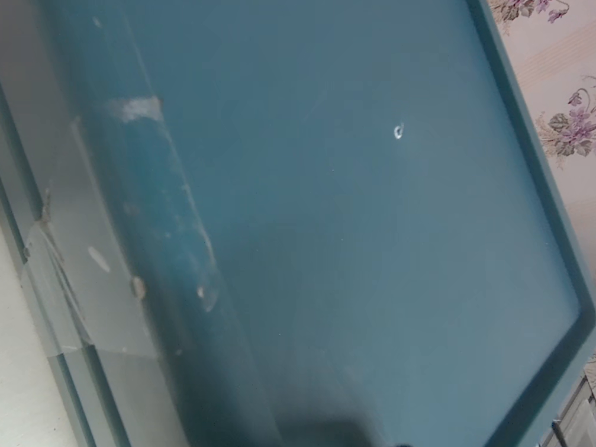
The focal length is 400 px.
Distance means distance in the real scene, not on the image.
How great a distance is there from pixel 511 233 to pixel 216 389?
146mm

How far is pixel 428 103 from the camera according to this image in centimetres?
15.4

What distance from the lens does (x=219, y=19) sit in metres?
0.096

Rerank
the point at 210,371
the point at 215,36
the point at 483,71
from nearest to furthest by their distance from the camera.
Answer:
the point at 210,371 → the point at 215,36 → the point at 483,71

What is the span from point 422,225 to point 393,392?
5.1cm

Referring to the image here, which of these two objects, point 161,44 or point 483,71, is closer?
point 161,44

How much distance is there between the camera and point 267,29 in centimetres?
10.6

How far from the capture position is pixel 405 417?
0.369 feet

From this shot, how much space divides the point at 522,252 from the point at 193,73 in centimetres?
15.1

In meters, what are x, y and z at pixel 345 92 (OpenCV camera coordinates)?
(0.013, -0.037, 0.124)

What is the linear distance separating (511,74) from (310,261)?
0.490 feet

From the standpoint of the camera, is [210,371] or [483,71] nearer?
[210,371]

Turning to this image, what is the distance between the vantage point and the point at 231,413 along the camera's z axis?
7.0cm

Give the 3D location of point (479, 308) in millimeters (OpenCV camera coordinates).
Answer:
(62, 28, 146)

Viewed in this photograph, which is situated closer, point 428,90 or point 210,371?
point 210,371

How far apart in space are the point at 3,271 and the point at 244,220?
8.83 inches

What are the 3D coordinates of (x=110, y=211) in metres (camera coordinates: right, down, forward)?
(-0.034, -0.002, 0.068)

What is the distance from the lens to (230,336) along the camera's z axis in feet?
0.236

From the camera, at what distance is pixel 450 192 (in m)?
0.150

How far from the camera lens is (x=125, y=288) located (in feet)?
0.234

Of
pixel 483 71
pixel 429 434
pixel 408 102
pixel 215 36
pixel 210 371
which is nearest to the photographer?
pixel 210 371

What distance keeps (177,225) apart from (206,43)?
0.145 feet

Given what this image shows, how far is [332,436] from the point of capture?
0.316ft
